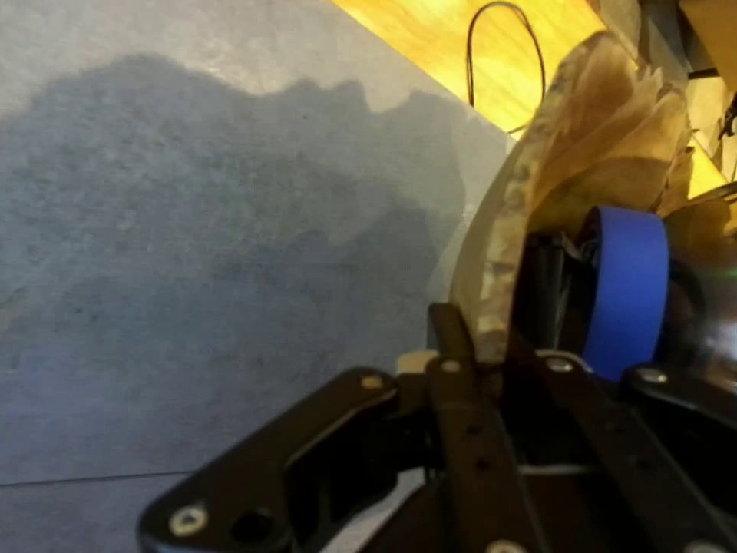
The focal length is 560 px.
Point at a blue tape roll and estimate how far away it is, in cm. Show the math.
Pixel: (632, 269)
Endpoints: (595, 292), (665, 299)
Apparent size = sqrt((665 - 595)^2 + (299 - 292)^2) = 70 px
True size ≈ 2.2 cm
Depth = focal length * true size / apparent size = 560 * 2.2 / 70 = 17.6 cm
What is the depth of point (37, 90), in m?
0.19
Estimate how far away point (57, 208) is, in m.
0.20
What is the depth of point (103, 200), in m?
0.21
